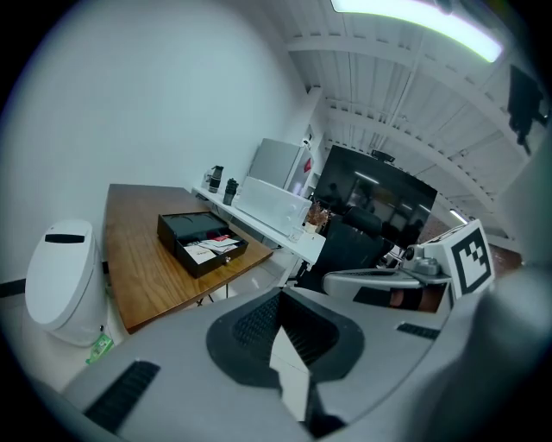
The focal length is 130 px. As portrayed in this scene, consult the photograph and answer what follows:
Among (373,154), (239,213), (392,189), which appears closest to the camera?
(239,213)

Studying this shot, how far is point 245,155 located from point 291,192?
0.687 m

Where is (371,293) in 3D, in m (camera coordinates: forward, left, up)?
(0.107, -0.092, -0.070)

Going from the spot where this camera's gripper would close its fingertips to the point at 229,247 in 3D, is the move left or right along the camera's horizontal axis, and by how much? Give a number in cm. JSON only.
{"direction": "left", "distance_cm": 18.9}

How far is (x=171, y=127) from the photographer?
65.2 centimetres

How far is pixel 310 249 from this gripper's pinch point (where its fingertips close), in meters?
0.717

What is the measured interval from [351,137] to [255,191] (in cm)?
343.1

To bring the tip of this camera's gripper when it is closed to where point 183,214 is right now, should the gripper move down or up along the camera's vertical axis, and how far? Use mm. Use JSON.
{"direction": "up", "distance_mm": 88}

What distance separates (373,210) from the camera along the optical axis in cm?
115.0

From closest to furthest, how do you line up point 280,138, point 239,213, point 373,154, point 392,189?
point 239,213 → point 392,189 → point 373,154 → point 280,138

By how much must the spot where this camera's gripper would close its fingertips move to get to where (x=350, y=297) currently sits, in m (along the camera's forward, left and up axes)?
(0.009, -0.068, -0.026)

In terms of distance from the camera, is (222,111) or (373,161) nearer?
(222,111)

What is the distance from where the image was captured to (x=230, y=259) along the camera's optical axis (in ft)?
1.462

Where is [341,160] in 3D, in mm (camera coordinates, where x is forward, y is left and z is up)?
(1237, -663, 668)

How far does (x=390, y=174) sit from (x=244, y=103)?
1.606m

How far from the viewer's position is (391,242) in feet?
3.601

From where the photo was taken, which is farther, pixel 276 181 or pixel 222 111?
pixel 276 181

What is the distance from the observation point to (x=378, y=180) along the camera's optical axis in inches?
43.20

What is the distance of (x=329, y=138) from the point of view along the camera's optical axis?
3.402 meters

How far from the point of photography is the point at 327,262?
3.688ft

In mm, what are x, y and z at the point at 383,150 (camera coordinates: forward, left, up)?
(2540, -2612, 1826)

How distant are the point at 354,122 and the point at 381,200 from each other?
77.69 inches

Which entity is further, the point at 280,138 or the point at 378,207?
the point at 280,138

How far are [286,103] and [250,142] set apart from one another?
2.774 ft

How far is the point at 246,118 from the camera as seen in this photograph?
1.125 m

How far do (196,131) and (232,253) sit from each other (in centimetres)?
105.4

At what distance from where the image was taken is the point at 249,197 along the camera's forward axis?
0.878 metres
